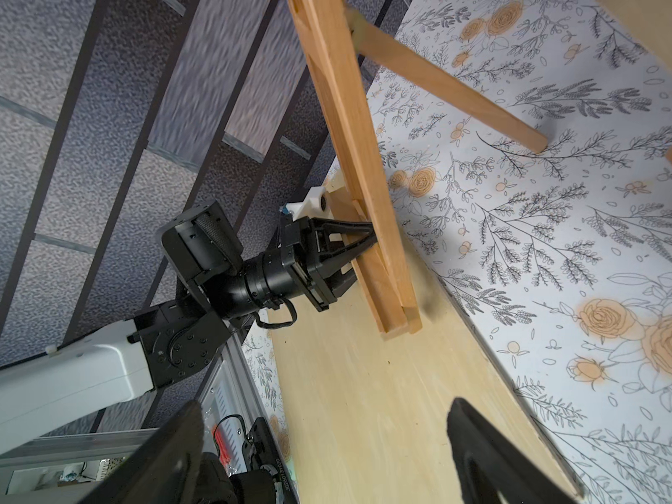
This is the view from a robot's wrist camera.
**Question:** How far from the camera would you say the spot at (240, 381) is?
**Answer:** 54.7 centimeters

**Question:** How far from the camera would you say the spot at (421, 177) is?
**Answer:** 37.6 centimeters

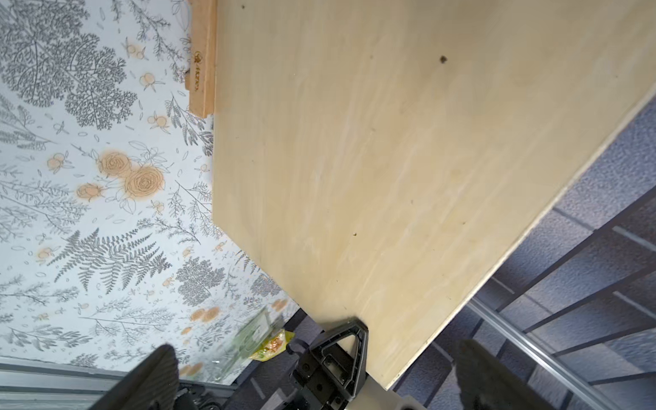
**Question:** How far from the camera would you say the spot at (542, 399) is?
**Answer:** 7.0 centimeters

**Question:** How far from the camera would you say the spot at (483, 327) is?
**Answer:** 98.9 centimeters

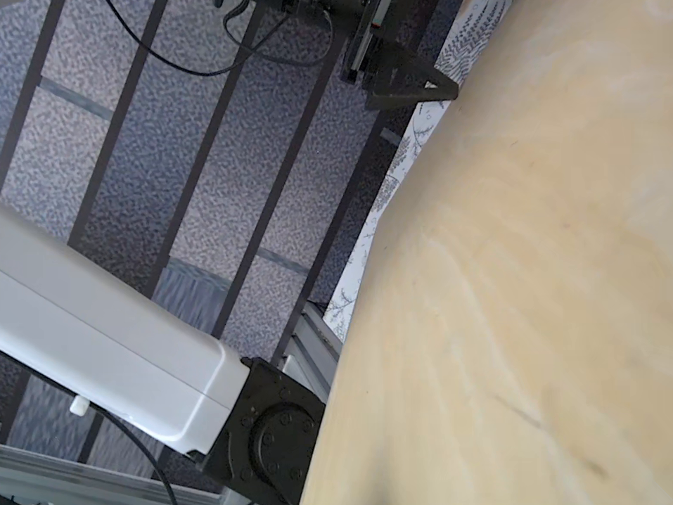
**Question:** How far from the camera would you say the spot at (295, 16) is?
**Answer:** 34.9 centimeters

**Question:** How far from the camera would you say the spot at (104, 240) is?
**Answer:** 50.0 centimeters

